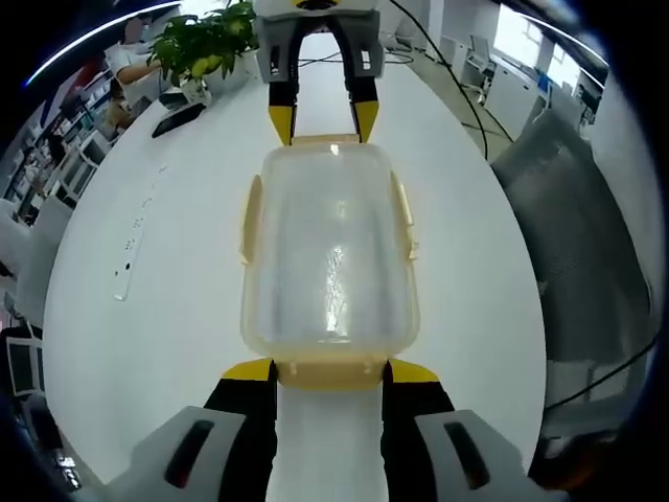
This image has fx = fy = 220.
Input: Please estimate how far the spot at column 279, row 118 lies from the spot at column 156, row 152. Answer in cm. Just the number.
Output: 45.0
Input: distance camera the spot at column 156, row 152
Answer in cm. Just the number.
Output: 36.0
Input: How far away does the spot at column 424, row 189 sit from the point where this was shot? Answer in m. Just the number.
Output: 0.256
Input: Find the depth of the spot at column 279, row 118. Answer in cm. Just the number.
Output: 15.7
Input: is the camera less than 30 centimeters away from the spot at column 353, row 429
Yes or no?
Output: Yes
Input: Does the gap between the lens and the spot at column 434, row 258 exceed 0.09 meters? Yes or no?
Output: Yes
